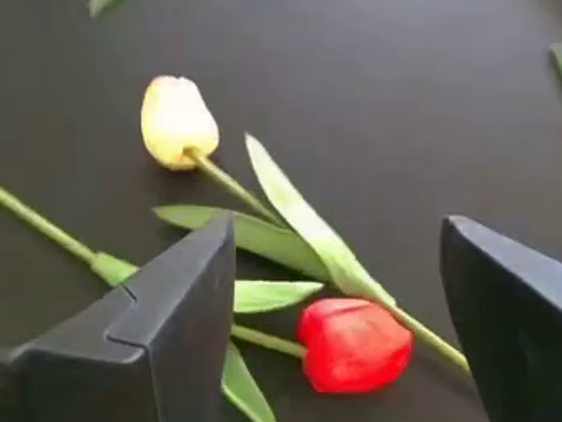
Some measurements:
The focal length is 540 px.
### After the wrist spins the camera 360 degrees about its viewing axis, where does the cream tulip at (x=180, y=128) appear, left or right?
left

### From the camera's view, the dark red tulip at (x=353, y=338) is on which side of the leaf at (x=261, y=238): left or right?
right

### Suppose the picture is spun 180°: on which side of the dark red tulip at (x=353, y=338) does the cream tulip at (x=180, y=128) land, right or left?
right

